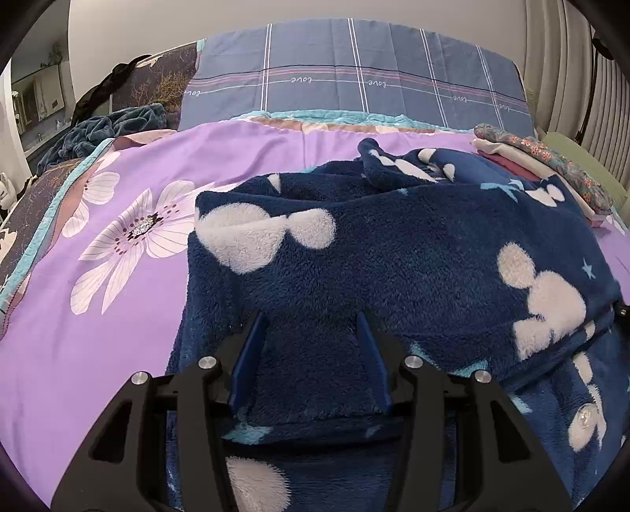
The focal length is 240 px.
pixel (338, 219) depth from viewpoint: 4.9 inches.
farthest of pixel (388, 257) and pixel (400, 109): Pixel (400, 109).
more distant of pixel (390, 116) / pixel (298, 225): Pixel (390, 116).
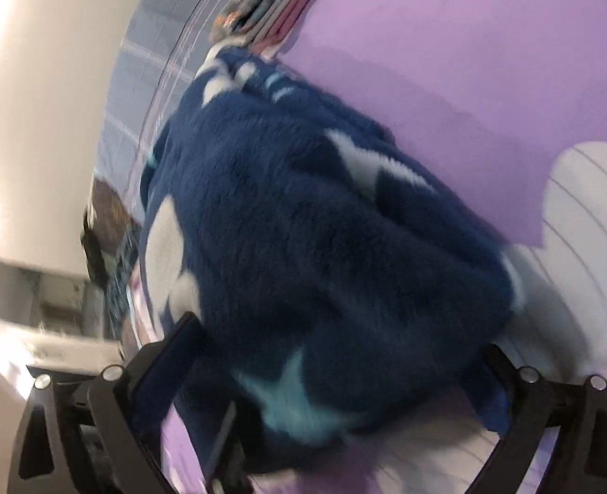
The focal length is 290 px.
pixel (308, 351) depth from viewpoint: 3.2 inches.
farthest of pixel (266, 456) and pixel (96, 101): Pixel (96, 101).
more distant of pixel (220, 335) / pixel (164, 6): Pixel (164, 6).
